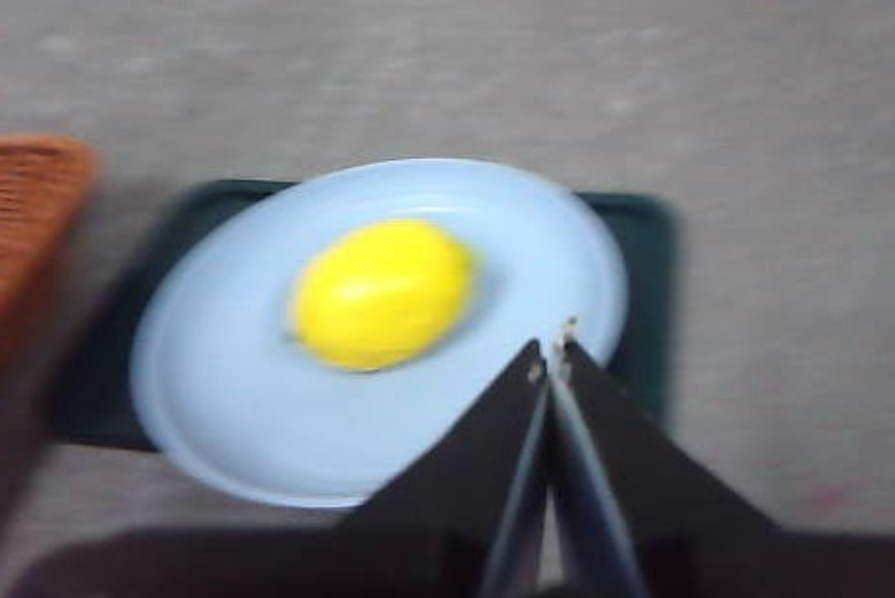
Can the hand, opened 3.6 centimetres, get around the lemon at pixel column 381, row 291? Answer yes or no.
no

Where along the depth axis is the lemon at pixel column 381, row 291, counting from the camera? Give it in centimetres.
34.4 centimetres

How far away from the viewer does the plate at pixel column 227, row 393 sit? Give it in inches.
14.3 inches

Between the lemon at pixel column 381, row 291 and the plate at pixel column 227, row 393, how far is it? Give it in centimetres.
8.2 centimetres

